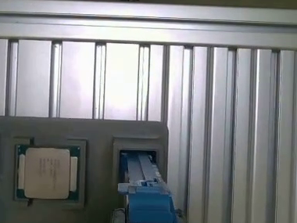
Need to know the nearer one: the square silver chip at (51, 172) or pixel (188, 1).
The square silver chip at (51, 172).

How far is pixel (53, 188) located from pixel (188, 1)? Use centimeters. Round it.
99 cm.

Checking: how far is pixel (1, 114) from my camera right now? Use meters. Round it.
0.26 m.

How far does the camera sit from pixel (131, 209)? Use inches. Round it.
4 in.

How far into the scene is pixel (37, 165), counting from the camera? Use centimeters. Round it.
25 cm.

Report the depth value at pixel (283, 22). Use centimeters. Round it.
29 cm.

